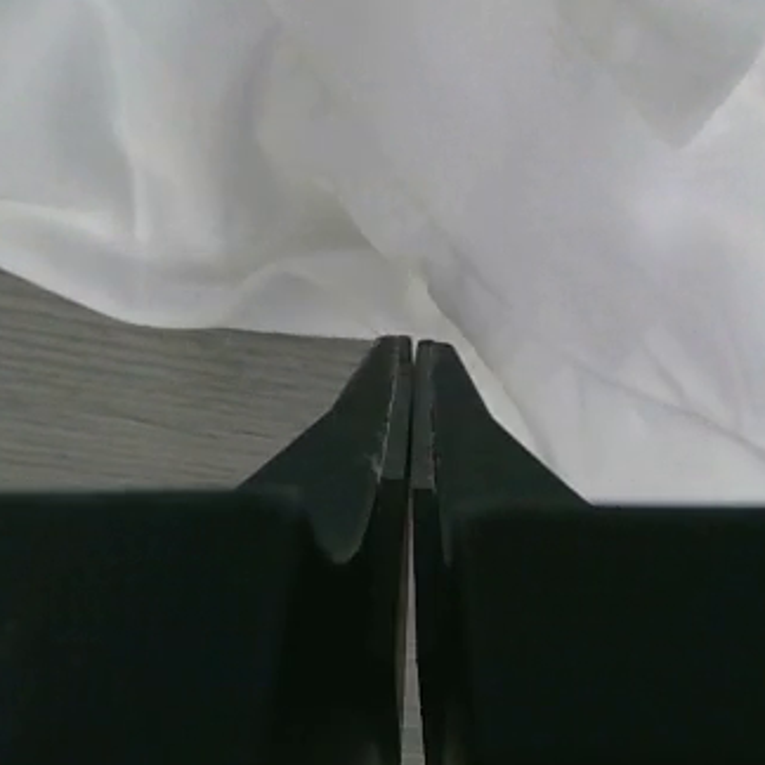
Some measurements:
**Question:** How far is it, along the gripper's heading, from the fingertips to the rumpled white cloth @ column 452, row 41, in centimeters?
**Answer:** 4 centimeters

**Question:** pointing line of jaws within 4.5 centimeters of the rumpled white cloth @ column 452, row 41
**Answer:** yes

